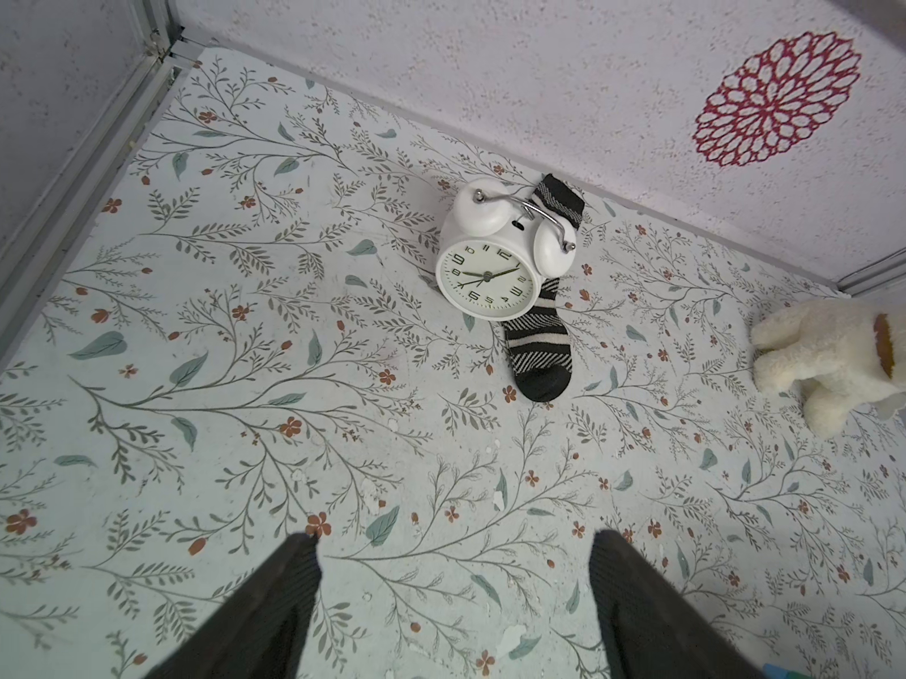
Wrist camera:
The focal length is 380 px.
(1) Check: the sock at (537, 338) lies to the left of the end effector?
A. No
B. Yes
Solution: A
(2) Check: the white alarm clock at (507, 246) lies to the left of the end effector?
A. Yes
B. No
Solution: B
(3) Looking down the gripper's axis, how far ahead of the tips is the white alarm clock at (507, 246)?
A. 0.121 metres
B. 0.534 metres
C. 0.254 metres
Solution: C
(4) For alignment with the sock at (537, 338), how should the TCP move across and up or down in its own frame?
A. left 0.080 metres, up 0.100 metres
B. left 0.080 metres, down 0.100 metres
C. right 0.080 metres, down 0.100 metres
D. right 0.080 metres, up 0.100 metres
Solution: C
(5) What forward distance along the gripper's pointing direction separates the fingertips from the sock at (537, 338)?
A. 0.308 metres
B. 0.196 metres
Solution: A
